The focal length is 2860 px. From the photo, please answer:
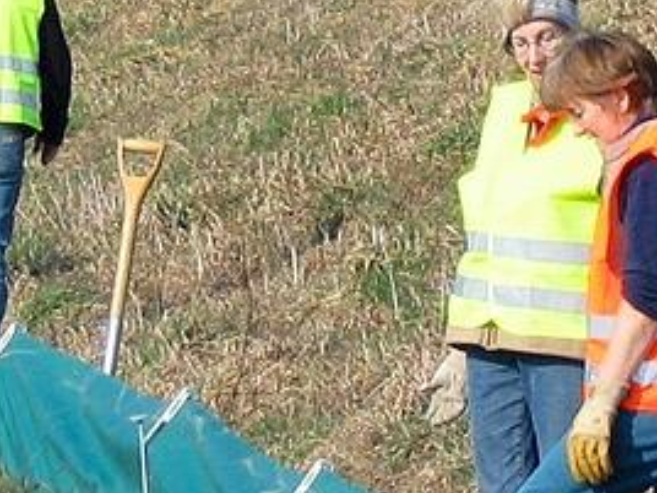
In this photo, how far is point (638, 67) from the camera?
20.3 ft

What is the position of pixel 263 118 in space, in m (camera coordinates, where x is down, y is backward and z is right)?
(-0.65, -14.68, -0.33)

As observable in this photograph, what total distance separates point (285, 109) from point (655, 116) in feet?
28.0

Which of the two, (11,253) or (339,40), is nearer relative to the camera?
(11,253)

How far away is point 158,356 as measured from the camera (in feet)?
36.6

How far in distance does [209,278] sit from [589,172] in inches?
220

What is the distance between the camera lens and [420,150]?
1312 centimetres

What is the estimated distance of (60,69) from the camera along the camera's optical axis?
1008 centimetres

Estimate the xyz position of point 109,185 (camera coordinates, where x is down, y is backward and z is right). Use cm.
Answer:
(-31, -1447, -111)

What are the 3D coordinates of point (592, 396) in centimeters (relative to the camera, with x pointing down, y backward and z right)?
(32, -614, 56)

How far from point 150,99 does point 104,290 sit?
12.9ft

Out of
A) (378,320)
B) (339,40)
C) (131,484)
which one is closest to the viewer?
(131,484)

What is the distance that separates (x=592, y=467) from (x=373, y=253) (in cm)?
556

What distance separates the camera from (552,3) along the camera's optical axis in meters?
6.95

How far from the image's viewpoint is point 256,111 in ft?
49.0

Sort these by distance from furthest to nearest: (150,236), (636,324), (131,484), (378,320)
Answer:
(150,236) > (378,320) > (131,484) > (636,324)

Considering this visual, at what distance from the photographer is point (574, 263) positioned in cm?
685

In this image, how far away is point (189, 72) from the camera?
16.7m

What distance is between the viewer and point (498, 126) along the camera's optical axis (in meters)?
7.03

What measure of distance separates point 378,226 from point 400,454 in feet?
9.52

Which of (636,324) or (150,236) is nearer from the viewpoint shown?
(636,324)

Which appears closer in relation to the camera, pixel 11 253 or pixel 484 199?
pixel 484 199

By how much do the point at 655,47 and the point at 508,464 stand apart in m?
6.38
